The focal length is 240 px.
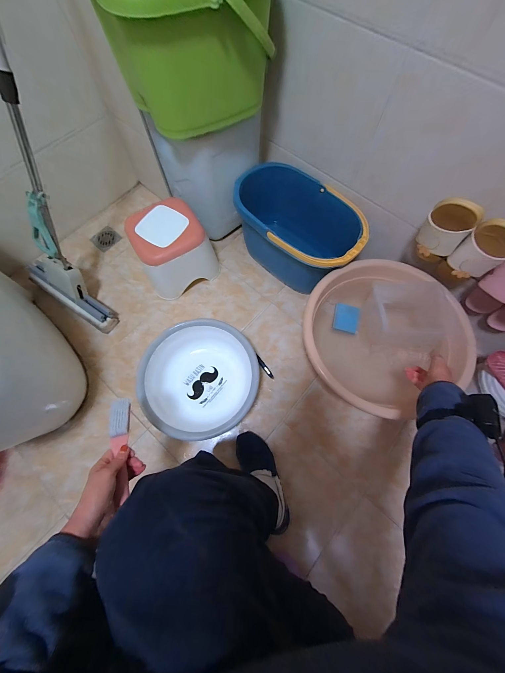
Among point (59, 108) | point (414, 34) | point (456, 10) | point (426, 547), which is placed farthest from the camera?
point (59, 108)

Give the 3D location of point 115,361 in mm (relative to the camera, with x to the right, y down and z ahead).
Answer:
(-462, 84, 822)

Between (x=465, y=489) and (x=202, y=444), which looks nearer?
(x=465, y=489)

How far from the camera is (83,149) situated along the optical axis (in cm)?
87.1

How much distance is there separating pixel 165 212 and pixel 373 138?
607 millimetres

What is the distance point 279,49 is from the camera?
60.5 centimetres

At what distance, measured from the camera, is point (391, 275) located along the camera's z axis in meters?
0.71

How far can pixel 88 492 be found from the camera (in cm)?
37.6

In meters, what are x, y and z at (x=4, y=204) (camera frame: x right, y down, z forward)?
(-0.833, -0.444, 0.819)

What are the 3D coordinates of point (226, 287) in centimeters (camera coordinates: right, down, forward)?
(-9.8, -18.5, 92.1)

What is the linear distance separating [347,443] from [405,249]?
2.056 feet

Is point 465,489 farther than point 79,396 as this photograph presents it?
No

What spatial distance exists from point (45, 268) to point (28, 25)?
0.60m

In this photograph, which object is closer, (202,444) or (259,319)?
(202,444)

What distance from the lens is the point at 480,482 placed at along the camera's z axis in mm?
305

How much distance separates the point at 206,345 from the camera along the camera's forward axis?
0.80 m

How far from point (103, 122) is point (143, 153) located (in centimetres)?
14.6

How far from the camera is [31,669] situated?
0.26 metres

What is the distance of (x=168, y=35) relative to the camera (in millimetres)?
447

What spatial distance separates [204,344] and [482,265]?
75.5cm

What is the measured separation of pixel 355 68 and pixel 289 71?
0.591 ft

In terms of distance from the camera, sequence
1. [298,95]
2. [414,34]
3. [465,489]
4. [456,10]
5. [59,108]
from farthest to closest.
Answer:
[59,108], [298,95], [414,34], [456,10], [465,489]

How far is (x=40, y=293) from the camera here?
92.0 centimetres
